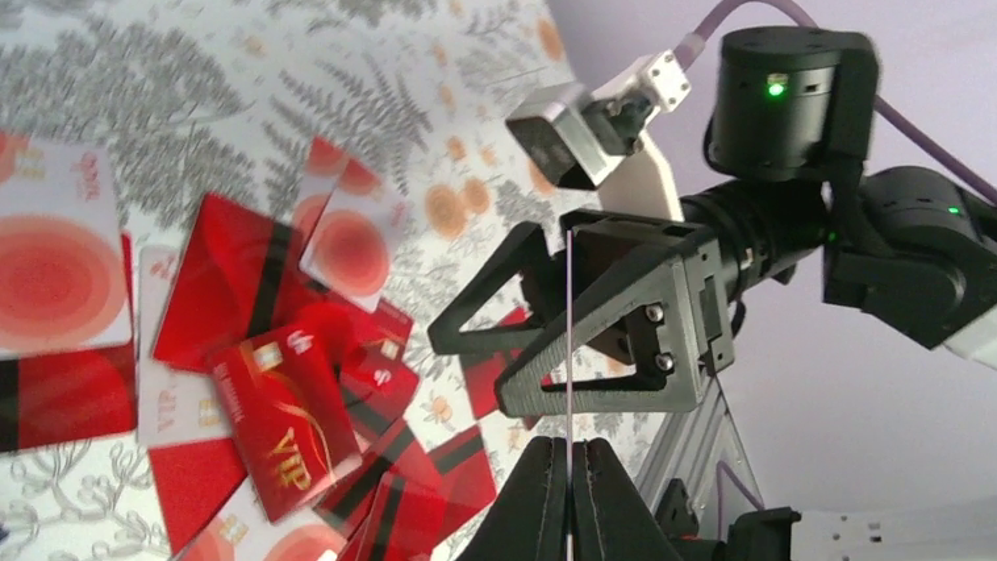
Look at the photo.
the red vip card at pixel (x=272, y=374) depth from viewpoint - 28.0 centimetres
width of the red vip card at pixel (x=272, y=374) in scene - 5.5 centimetres
farther from camera (the white card at pixel (x=63, y=277) vs the red credit card at pixel (x=242, y=293)) - the red credit card
the red vip card at pixel (x=272, y=374) length estimate - 8.4 centimetres
Euclidean the red vip card at pixel (x=272, y=374)–the white card at pixel (x=63, y=277) - 9.3 centimetres
